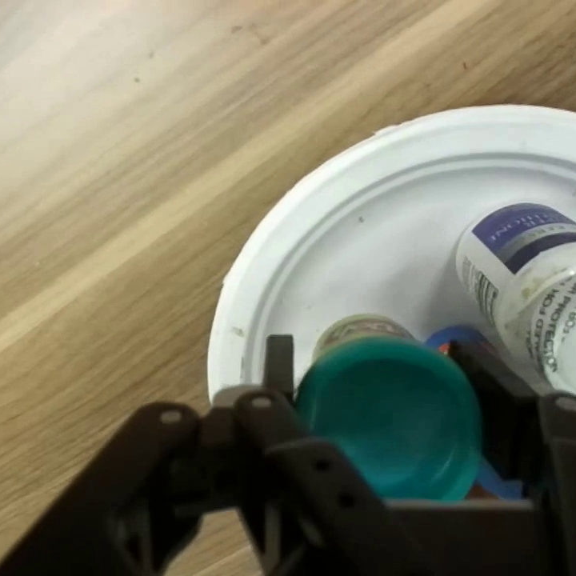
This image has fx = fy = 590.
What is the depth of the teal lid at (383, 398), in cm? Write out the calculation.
Real size ~ 4.9 cm
Endpoints: (331, 349), (474, 482)
Size in pixels = sqrt((474 - 331)**2 + (482 - 349)**2) = 195 px
Distance = focal length * real size / size in pixels = 590 * 4.9 / 195 = 14.8 cm
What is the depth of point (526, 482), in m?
0.120
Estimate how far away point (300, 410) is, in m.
0.152
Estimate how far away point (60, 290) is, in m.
0.254
